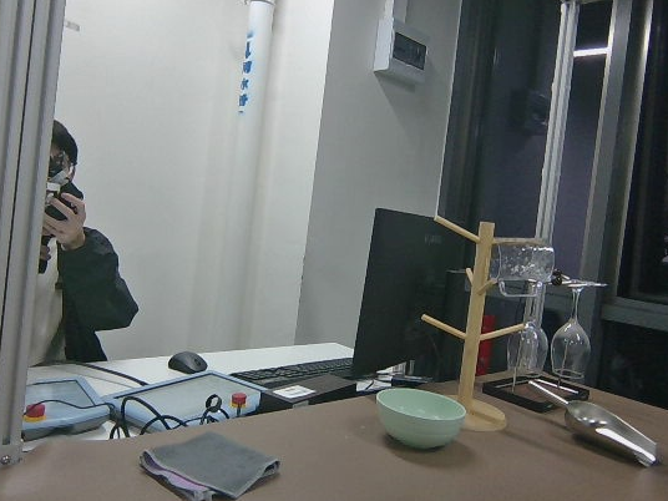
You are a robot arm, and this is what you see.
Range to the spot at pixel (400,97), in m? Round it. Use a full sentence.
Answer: In this image, the depth of the spot at pixel (400,97) is roughly 2.9 meters.
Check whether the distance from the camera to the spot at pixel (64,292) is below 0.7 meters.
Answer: no
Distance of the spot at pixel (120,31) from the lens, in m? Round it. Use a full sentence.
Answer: Relative to the camera, the spot at pixel (120,31) sits at a depth of 2.5 meters.
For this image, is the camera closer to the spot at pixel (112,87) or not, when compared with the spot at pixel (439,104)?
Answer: yes
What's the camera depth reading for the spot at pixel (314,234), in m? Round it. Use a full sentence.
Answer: The estimated depth of the spot at pixel (314,234) from the camera is 2.6 meters.
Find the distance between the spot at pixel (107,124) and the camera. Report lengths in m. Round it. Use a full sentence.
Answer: The depth of the spot at pixel (107,124) is 2.5 meters.
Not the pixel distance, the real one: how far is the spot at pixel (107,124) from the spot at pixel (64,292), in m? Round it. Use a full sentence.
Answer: The spot at pixel (107,124) and the spot at pixel (64,292) sit about 1.4 meters from each other.
